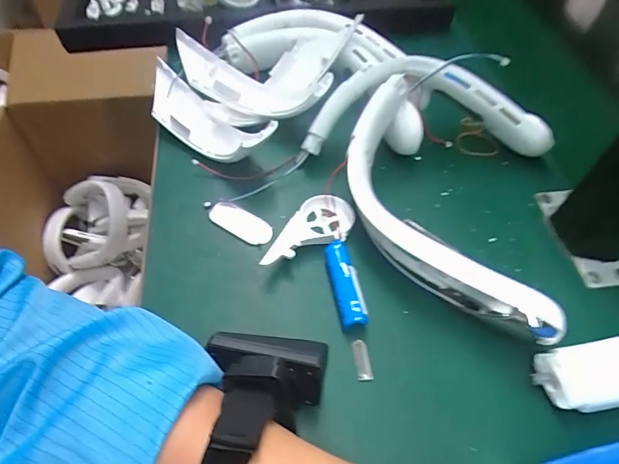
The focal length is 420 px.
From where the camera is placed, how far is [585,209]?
1.138ft

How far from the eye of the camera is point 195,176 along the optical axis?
41.2cm

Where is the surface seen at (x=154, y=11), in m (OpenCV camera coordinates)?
(-0.201, -0.285, 0.545)

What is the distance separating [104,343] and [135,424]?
2.24 inches

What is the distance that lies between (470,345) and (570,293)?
105 millimetres

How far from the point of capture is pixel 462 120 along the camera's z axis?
48.1cm

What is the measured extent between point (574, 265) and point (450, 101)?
0.204 m

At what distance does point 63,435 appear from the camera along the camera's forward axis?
0.636ft

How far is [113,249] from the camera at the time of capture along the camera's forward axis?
1196 millimetres

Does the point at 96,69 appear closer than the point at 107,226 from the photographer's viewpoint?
Yes

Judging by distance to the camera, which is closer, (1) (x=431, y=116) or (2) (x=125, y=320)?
(2) (x=125, y=320)

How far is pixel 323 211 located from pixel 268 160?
0.091 metres

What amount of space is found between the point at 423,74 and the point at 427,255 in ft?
0.582

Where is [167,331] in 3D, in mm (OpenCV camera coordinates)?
(-84, 58, 249)

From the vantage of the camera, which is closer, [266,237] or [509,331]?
[509,331]

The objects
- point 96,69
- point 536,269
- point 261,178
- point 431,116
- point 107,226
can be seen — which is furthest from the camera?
point 107,226

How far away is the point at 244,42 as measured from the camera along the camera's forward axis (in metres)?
0.447

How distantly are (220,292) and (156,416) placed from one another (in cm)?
14.2

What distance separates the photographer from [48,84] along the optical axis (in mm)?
1128

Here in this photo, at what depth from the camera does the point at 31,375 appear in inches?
8.13

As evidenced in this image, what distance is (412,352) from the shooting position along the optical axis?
0.320 metres

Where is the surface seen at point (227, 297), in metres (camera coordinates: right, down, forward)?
(-0.064, 0.052, 0.330)

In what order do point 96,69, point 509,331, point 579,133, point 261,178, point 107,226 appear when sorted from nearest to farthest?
point 509,331 < point 261,178 < point 579,133 < point 96,69 < point 107,226
